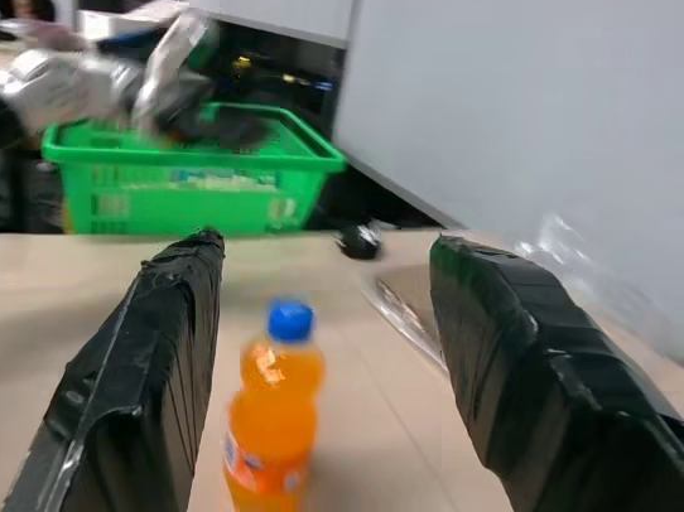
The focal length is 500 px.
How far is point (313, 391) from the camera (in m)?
0.299
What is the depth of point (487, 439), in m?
0.073
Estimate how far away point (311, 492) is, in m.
0.347
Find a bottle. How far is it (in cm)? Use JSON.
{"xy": [274, 410], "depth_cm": 29.7}
